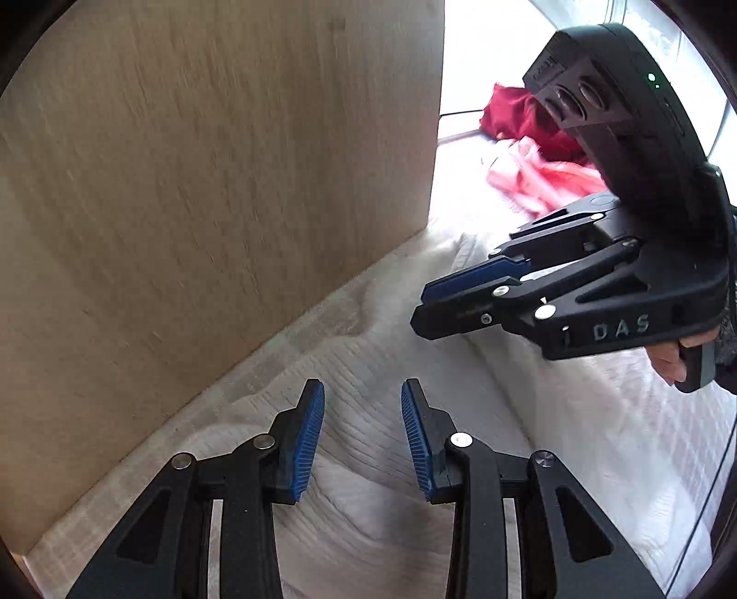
Question: How far is pixel (526,108) from where the picture was taken? I need it in cm. Round it.
Answer: About 25 centimeters.

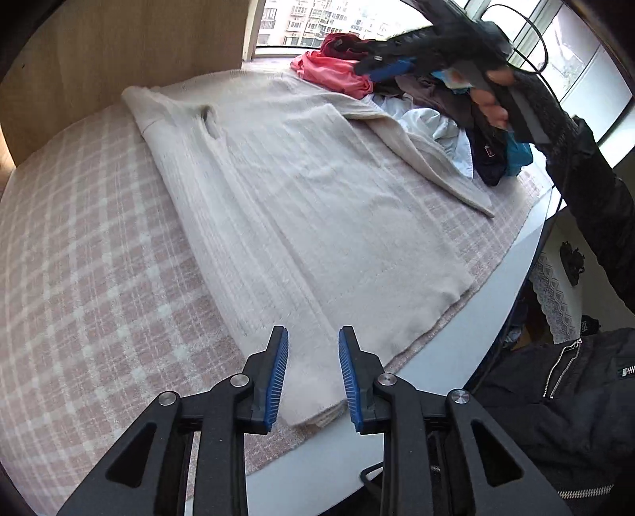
Question: How far is pixel (451,191) from where the picture was taken? I need it in cm. Round it.
Answer: About 36 centimeters.

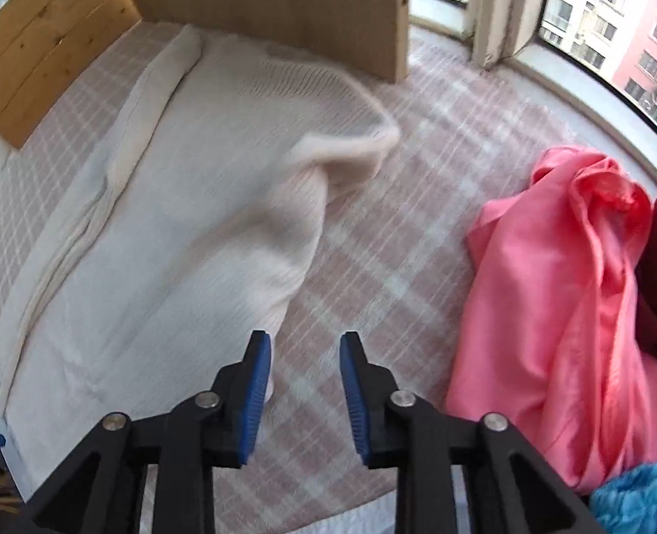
Question: How far is pixel (193,286) from where the picture was taken? I need it in cm. Round it.
Answer: About 18 centimeters.

